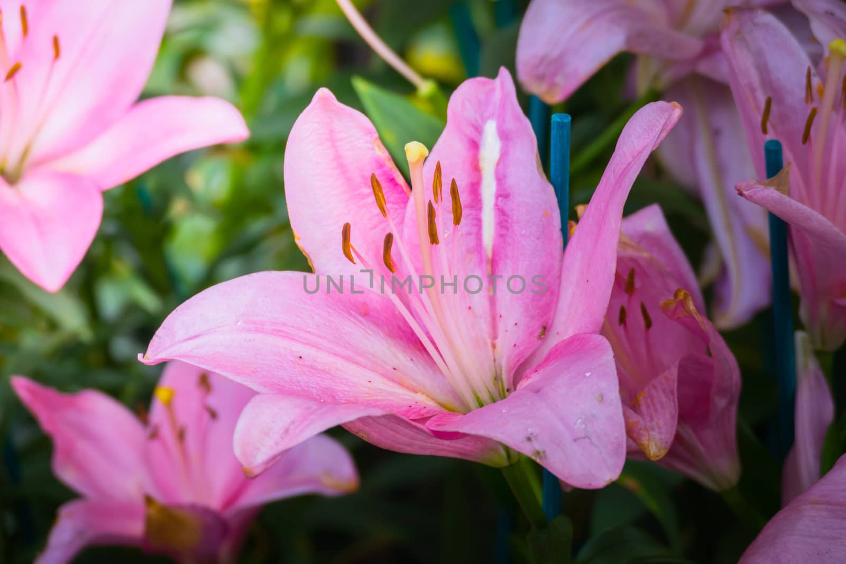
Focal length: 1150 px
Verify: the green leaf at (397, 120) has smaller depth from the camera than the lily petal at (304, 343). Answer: No.
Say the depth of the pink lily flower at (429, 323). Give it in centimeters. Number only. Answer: 38.8
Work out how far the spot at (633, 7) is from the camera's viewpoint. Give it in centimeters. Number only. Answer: 44.5
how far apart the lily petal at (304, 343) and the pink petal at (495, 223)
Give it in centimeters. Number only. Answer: 7.7
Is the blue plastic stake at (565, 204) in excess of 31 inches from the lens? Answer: No.
